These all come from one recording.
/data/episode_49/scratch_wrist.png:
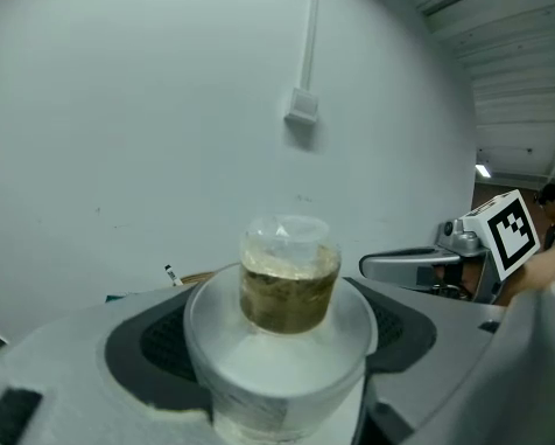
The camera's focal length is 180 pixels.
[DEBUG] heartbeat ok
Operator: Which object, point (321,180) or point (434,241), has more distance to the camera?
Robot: Point (434,241) is further.
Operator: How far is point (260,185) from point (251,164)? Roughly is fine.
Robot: It's about 6 cm.
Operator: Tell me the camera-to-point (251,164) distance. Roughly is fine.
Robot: Depth: 46 cm.
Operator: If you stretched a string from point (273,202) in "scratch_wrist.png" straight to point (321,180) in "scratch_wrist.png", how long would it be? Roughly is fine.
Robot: That's roughly 17 cm.
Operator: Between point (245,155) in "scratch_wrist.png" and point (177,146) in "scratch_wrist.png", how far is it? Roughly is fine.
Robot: That's roughly 18 cm.
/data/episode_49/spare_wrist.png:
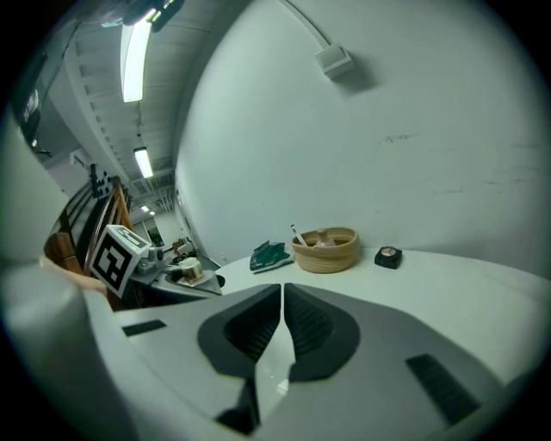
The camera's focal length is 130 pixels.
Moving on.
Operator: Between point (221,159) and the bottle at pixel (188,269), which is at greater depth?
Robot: Point (221,159) is more distant.
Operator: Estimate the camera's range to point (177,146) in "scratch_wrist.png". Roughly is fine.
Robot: The camera is 38 cm from point (177,146) in "scratch_wrist.png".
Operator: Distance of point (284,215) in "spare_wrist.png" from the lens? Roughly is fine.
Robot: Approximately 59 cm.
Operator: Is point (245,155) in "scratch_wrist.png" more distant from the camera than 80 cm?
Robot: No.
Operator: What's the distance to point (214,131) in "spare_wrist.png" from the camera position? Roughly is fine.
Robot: Approximately 75 cm.
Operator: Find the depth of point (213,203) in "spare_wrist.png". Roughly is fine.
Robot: Depth: 118 cm.
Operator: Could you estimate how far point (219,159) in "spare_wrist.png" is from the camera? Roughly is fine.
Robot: The depth is 82 cm.
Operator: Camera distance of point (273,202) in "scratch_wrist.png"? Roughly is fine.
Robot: It's 51 cm away.
